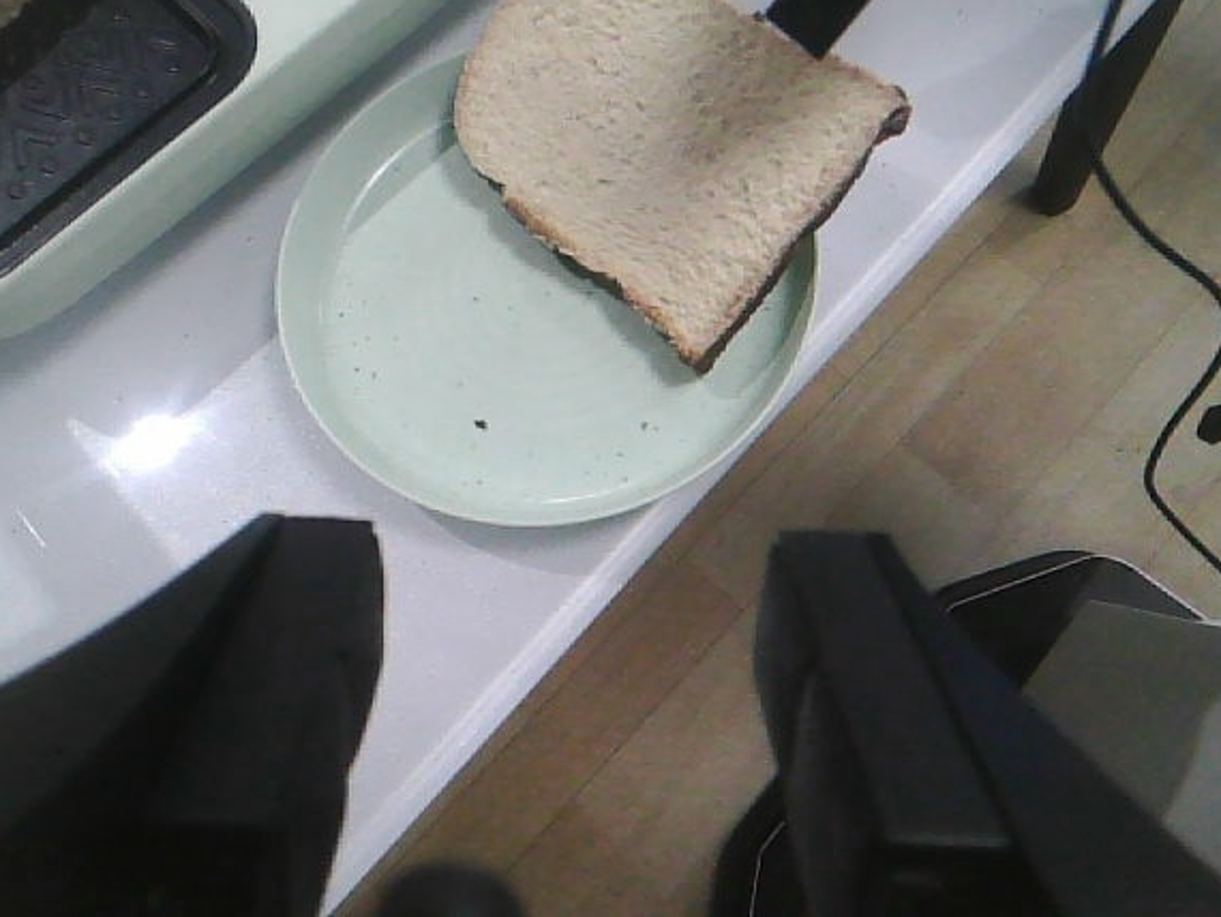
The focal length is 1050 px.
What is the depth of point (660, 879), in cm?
96.4
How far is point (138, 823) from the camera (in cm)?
7.5
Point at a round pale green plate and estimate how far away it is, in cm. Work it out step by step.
Position in the image: (483, 380)
Opposite edges: (298, 204), (737, 441)
Span in pixels = √((737 - 298)² + (441 - 204)²) = 499 px
True span ≈ 17.5 cm
Distance from the camera = focal length × true span / span in pixels = 1050 × 17.5 / 499 = 36.8 cm
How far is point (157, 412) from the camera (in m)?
0.375
